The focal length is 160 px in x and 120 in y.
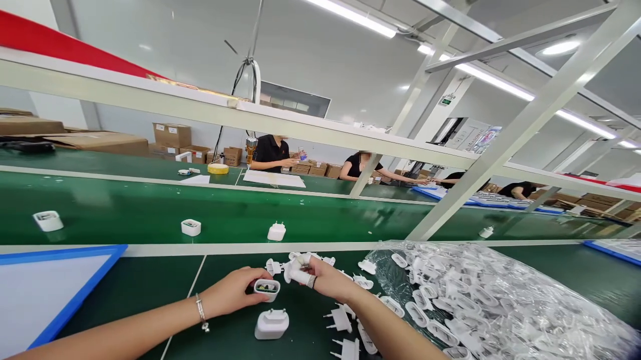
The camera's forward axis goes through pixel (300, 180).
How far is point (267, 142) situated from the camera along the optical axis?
127.2 centimetres

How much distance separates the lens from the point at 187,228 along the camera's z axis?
45.4 cm

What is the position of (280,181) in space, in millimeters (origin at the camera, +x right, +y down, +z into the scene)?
(-126, 5, 995)

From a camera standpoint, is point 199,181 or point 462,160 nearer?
point 462,160

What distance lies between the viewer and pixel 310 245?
463mm

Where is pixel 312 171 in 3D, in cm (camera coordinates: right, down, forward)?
(32.4, -34.2, 409.6)

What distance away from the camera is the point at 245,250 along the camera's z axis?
0.433m

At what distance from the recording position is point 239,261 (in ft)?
1.489

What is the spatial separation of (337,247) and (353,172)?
4.191 feet

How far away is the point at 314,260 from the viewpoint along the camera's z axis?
31.0 centimetres

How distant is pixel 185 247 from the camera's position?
1.375ft

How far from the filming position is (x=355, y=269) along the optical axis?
1.426 ft

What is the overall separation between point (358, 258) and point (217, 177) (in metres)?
0.914

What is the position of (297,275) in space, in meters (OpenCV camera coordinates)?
(-0.005, 0.222, 0.283)

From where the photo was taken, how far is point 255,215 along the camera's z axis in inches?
38.02

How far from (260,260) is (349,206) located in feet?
2.583

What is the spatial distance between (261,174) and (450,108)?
5.649 m

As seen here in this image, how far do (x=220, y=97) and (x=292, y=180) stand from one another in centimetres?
82.3

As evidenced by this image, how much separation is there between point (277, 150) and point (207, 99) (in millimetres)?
1112
